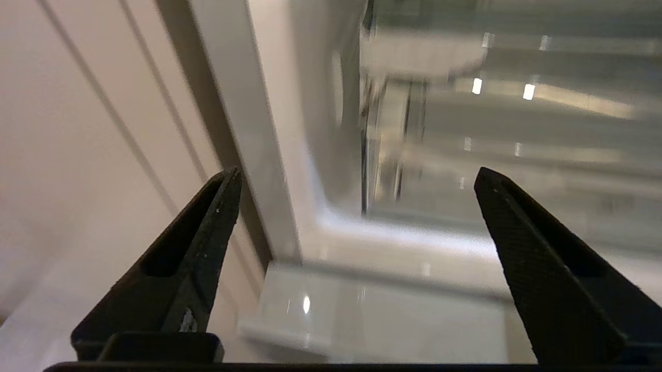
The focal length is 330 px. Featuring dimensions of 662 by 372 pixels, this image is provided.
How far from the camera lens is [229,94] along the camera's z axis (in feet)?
0.525

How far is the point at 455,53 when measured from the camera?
0.469 ft

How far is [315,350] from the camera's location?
0.783ft

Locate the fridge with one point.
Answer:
(465, 128)
